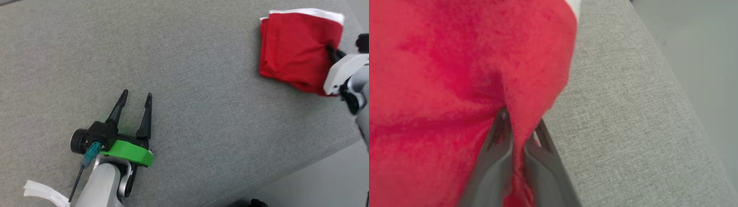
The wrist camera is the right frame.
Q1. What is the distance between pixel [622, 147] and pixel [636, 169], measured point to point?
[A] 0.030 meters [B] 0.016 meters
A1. [B] 0.016 meters

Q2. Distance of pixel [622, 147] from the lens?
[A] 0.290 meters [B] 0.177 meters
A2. [B] 0.177 meters

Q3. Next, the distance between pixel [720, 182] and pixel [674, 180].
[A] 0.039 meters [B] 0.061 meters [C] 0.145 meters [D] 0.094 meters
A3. [A] 0.039 meters

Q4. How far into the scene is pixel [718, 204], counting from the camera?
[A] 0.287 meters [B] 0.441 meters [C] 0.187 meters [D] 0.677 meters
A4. [C] 0.187 meters

